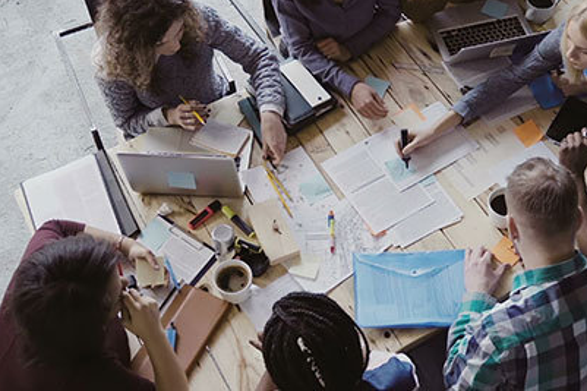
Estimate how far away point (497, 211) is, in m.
2.299
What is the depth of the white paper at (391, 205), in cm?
234.2
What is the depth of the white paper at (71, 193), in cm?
227.9
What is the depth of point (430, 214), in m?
2.305
